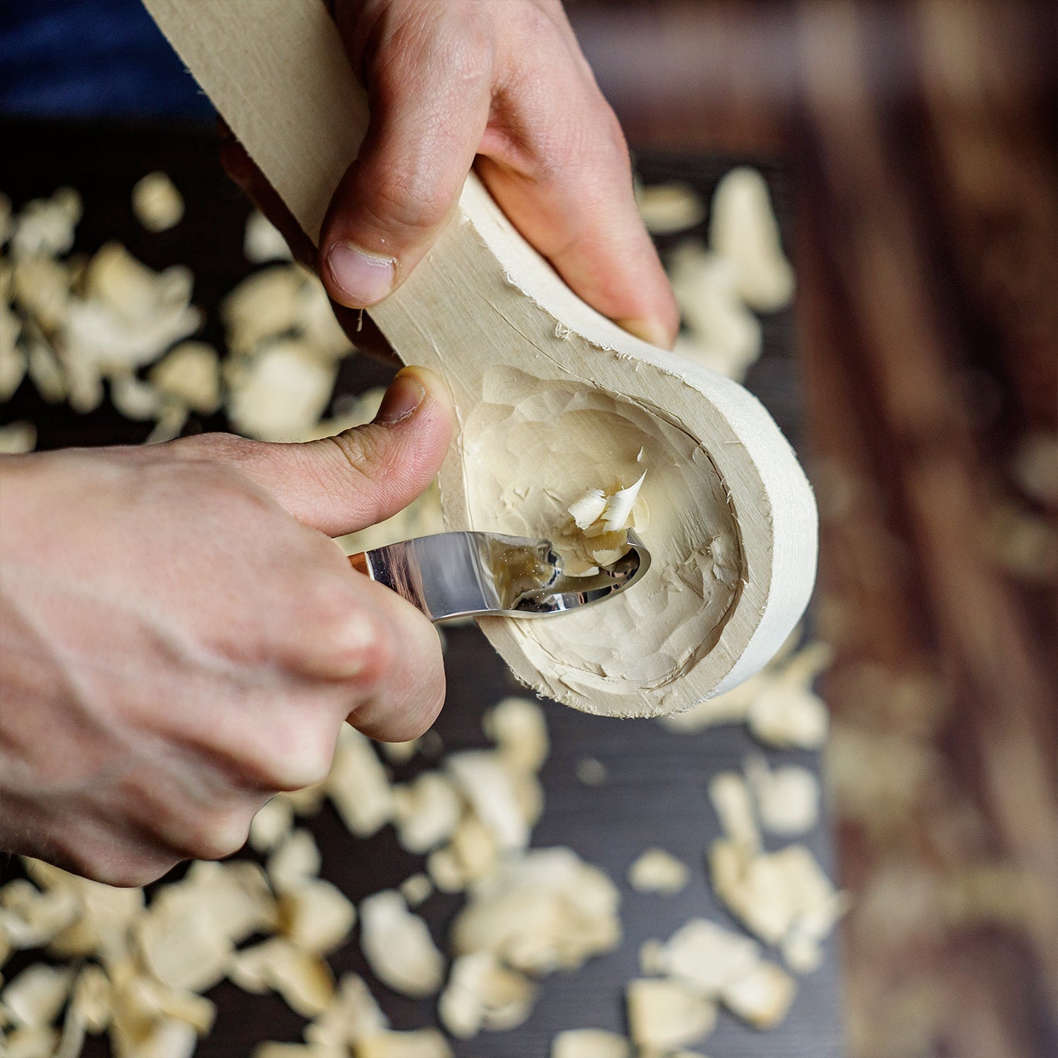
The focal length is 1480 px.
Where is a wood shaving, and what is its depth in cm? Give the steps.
Pixel: (539, 913)
Endpoints: (453, 924), (618, 903)
Apparent size = √((618 - 453)² + (924 - 903)²) = 166 px
Physical size ≈ 4.6 cm
Distance from the camera = focal length × physical size / apparent size = 1480 × 4.6 / 166 = 41.0 cm
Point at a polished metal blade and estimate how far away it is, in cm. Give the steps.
Pixel: (494, 575)
Endpoints: (350, 560), (638, 579)
Apparent size = √((638 - 350)² + (579 - 560)²) = 289 px
Physical size ≈ 5.4 cm
Distance from the camera = focal length × physical size / apparent size = 1480 × 5.4 / 289 = 27.7 cm
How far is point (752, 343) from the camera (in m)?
0.449
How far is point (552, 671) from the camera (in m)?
0.291
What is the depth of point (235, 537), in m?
0.242
